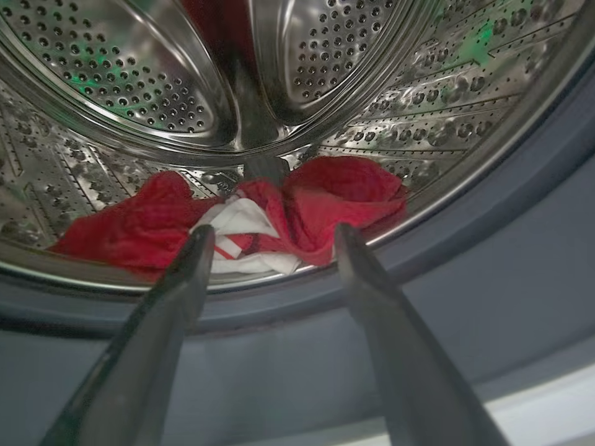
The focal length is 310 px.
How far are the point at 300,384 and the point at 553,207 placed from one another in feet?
0.422

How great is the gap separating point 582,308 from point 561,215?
0.119 feet

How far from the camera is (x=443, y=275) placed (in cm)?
14.8

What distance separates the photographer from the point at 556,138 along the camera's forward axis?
13.2cm

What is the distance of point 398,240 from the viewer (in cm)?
17.4

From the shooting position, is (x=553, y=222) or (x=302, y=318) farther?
(x=302, y=318)

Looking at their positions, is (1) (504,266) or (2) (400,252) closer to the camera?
(1) (504,266)

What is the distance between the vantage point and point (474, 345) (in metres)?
0.122

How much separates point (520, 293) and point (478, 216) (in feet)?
0.135

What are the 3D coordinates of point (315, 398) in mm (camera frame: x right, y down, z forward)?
(7, 75, 132)

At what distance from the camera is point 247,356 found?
0.150 metres

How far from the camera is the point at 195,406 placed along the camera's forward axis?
0.428 ft

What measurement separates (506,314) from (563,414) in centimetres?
9.6

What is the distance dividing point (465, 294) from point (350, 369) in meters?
0.060

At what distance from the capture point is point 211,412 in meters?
0.130

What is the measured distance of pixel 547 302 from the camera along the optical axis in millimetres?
114

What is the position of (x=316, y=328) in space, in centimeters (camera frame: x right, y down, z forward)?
(0.9, 5.3, 15.6)

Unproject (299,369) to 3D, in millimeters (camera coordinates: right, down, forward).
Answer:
(1, 67, 142)

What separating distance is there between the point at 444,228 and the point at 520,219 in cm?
3.3

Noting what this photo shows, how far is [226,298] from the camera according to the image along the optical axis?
17.5 cm

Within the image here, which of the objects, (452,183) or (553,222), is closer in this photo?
(553,222)
